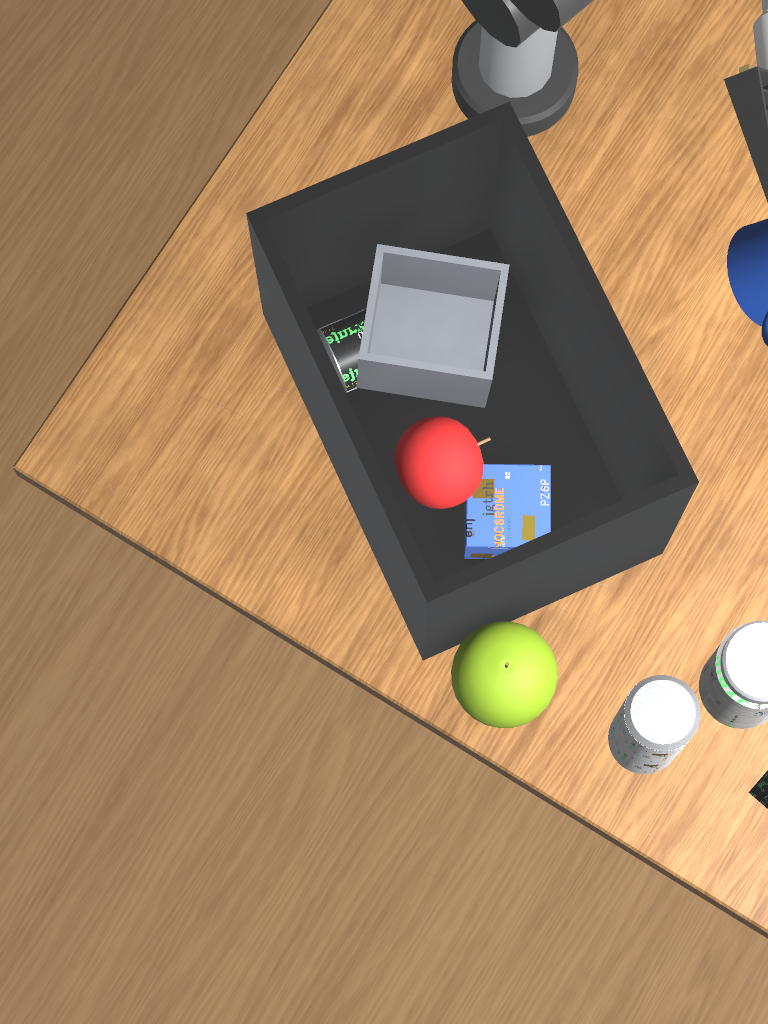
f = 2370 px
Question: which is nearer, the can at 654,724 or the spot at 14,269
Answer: The can at 654,724.

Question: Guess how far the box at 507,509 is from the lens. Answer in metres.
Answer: Approx. 1.76m.

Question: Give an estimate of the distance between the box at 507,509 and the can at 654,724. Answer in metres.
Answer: Approx. 0.22m.

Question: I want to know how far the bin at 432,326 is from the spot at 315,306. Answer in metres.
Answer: Approx. 0.11m.

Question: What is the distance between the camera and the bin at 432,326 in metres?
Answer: Approx. 1.78m.

